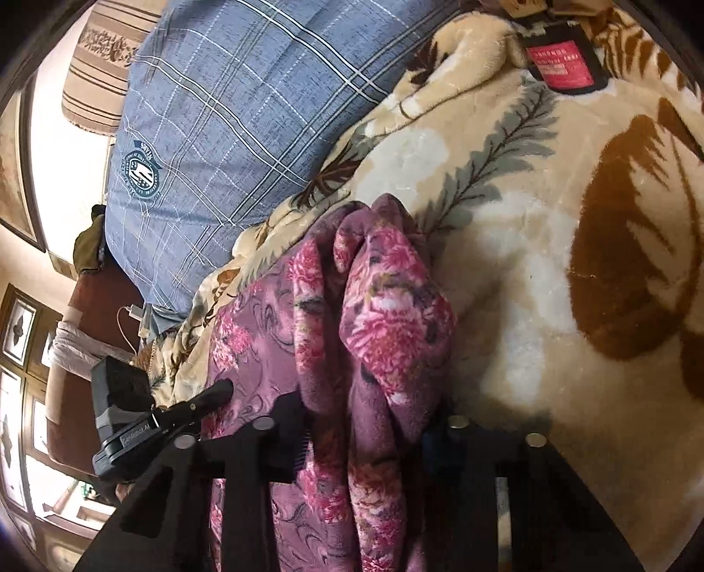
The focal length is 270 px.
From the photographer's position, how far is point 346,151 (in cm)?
24.8

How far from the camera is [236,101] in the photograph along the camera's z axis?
0.805 feet

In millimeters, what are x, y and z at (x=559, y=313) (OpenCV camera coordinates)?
(73, 4, 79)

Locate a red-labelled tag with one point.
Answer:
(559, 66)

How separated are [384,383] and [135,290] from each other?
1066 mm

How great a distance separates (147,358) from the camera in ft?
1.896

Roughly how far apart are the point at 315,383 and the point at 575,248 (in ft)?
0.366

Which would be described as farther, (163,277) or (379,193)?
(163,277)

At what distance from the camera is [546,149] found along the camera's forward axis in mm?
98

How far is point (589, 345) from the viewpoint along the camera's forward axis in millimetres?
66

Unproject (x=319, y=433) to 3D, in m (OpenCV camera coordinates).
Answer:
(-0.014, 0.046, 0.087)

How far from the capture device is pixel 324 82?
207mm

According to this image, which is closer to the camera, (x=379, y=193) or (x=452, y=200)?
(x=452, y=200)

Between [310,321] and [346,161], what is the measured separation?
0.209 m

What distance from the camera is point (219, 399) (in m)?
0.185

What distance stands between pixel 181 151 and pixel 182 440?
0.435 metres

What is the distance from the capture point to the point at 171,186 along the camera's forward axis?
36.4 cm
